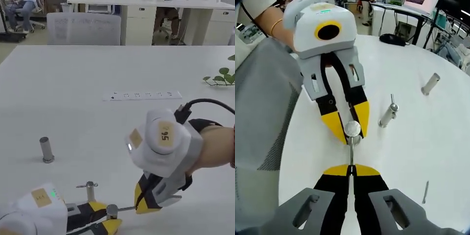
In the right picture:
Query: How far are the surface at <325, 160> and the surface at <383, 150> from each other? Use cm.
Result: 10.1 centimeters
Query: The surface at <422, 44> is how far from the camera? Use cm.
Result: 119.6 centimeters
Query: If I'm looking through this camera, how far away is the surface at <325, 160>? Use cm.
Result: 16.2 centimeters
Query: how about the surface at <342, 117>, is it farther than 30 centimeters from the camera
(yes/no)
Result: no
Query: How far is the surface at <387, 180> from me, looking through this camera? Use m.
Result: 0.146 meters
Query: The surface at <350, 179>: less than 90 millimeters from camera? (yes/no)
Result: no
